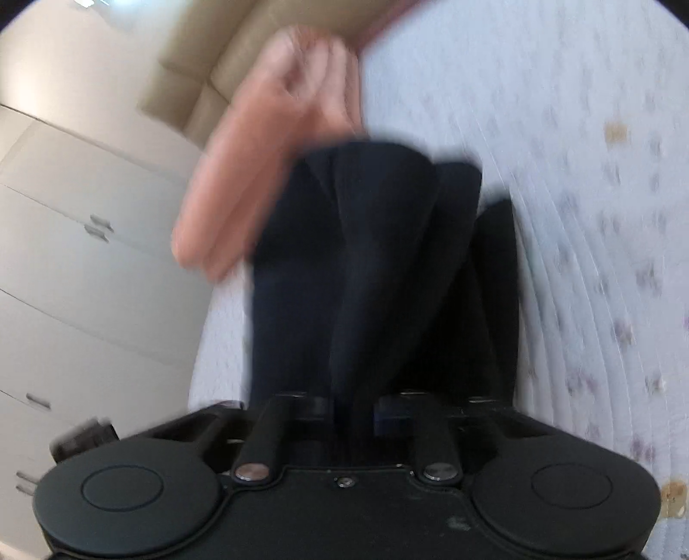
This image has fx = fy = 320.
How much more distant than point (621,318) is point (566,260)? 36 mm
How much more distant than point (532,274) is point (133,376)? 907 mm
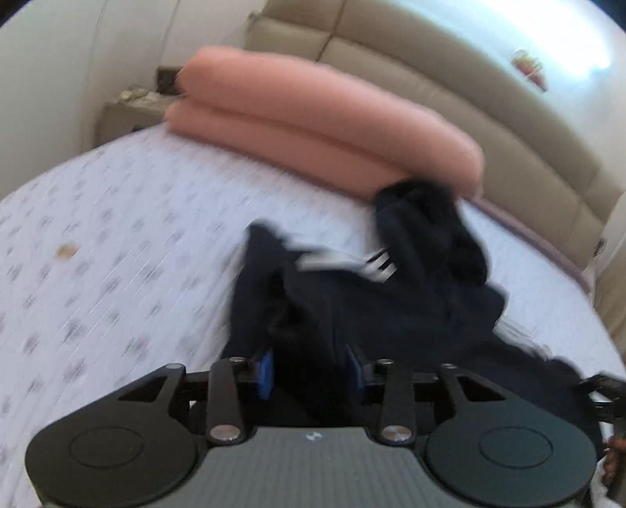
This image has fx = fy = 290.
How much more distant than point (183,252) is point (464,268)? 135 mm
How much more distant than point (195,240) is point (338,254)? 51 mm
